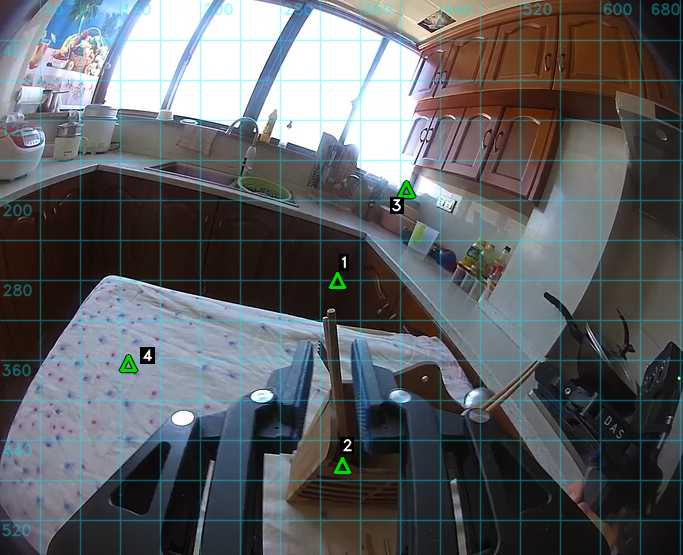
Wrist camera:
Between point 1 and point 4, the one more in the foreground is point 4.
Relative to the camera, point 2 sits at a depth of 16 centimetres.
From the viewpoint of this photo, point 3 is 182 centimetres away.
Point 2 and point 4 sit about 30 centimetres from each other.
